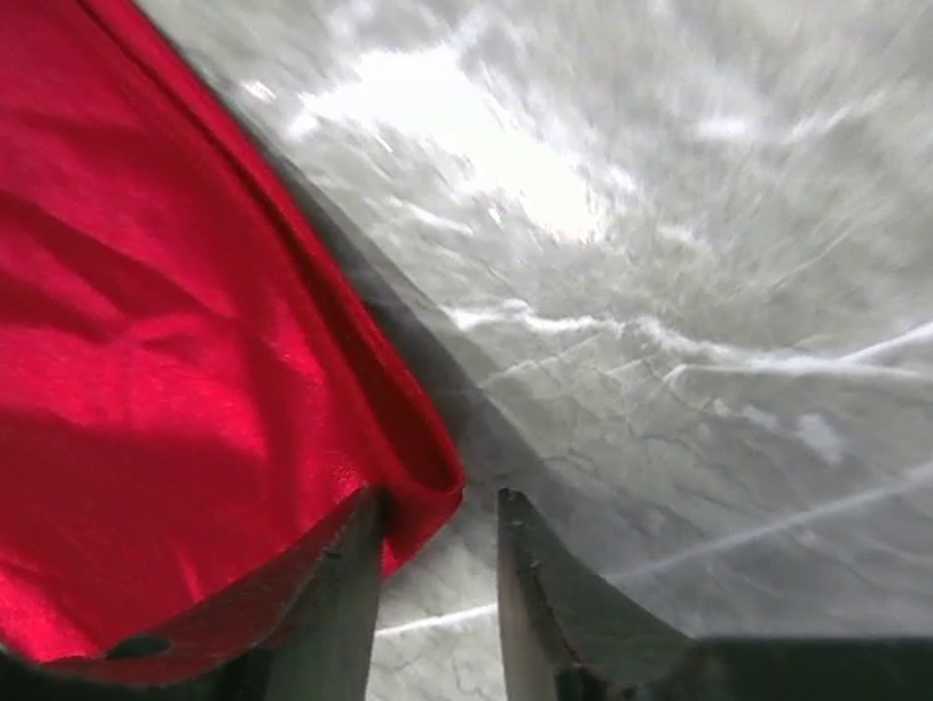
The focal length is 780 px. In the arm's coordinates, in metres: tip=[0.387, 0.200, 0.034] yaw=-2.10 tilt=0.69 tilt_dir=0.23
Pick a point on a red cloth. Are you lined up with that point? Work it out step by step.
Red cloth: pixel (105, 373)
Going straight down, the gripper lands at: (464, 485)
Gap right in the picture ≈ -0.111 m
Gap up in the picture ≈ 0.005 m
Picture right, in the arm's axes = (cos(yaw), sin(yaw)) = (cos(-2.10), sin(-2.10)) = (-0.505, -0.863)
Picture up, in the arm's axes = (-sin(yaw), cos(yaw)) = (0.863, -0.505)
Move = gap right × picture right + gap up × picture up = -0.111 × (-0.505, -0.863) + 0.005 × (0.863, -0.505) = (0.060, 0.093) m
Target = tip + move = (0.387, 0.200) + (0.060, 0.093) = (0.447, 0.293) m
Length of the move = √(0.060² + 0.093²) = 0.111 m
Lined up (within 0.02 m)? 0.111 ≥ 0.02, so no
